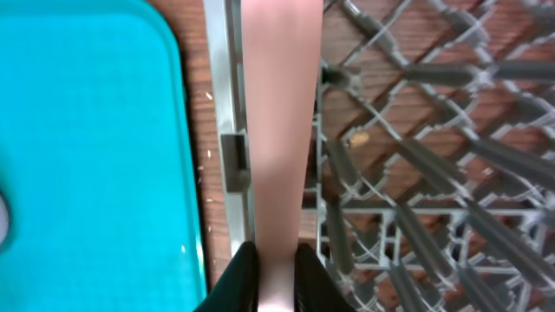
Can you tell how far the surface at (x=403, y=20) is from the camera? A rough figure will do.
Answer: The surface at (x=403, y=20) sits about 20cm away.
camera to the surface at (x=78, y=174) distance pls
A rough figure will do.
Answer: Estimated at 26cm.
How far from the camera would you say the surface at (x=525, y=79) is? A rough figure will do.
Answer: It's about 19cm away.
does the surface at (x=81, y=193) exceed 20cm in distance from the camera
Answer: yes
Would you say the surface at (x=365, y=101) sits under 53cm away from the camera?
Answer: yes
